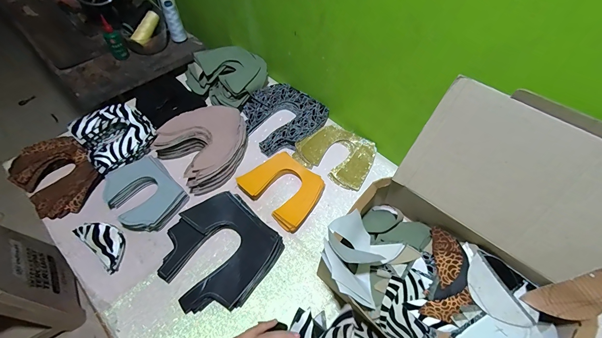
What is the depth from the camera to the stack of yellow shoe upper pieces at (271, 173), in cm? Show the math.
Edges: (238, 177), (297, 230)
True size across the view ≈ 16.3 cm
Size in the image = √((297 − 238)² + (230 − 177)²) = 79 px
Focal length ≈ 300 px
Depth = focal length × true size ÷ size in the image = 300 × 16.3 ÷ 79 = 61.9 cm
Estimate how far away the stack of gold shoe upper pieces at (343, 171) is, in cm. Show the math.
Edges: (295, 143), (366, 178)
True size across the view ≈ 17.7 cm
Size in the image = √((366 − 295)² + (178 − 143)²) = 79 px
Depth = focal length × true size ÷ size in the image = 300 × 17.7 ÷ 79 = 67.2 cm
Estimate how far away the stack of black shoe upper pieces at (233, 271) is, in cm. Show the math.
Edges: (269, 226), (184, 313)
True size across the view ≈ 21.8 cm
Size in the image = √((269 − 184)² + (313 − 226)²) = 122 px
Depth = focal length × true size ÷ size in the image = 300 × 21.8 ÷ 122 = 53.6 cm
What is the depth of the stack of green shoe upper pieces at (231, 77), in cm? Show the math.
Edges: (186, 77), (268, 77)
True size across the view ≈ 21.1 cm
Size in the image = 268 − 186 = 82 px
Depth = focal length × true size ÷ size in the image = 300 × 21.1 ÷ 82 = 77.2 cm
